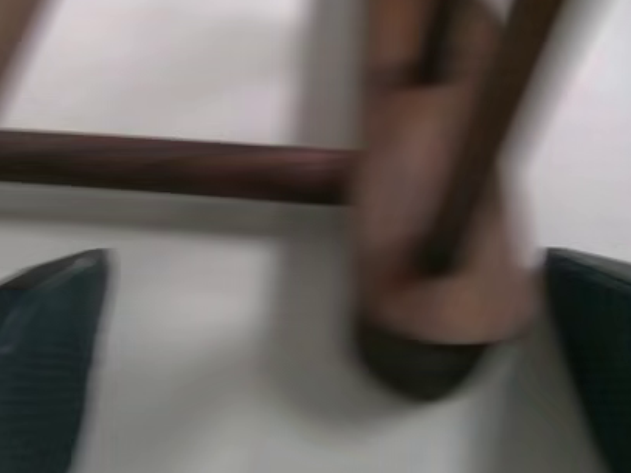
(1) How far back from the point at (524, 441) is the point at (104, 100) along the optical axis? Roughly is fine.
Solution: 31 millimeters
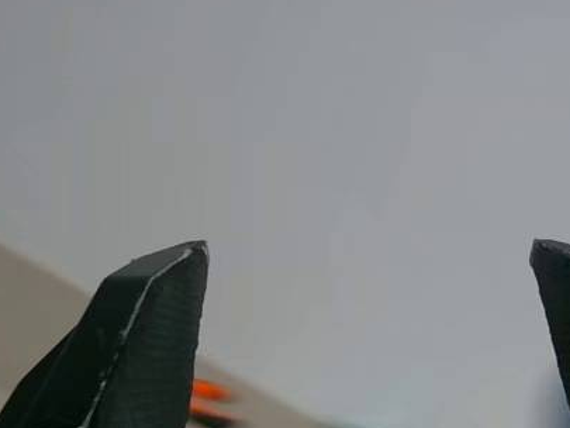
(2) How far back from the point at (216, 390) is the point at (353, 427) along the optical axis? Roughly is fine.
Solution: 161 millimeters
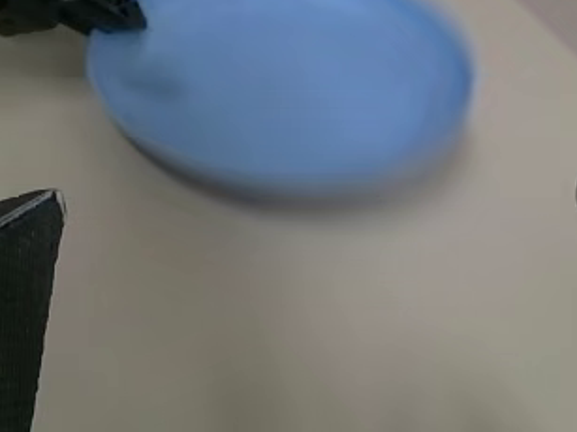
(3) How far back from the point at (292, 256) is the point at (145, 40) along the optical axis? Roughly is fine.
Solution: 70 millimeters
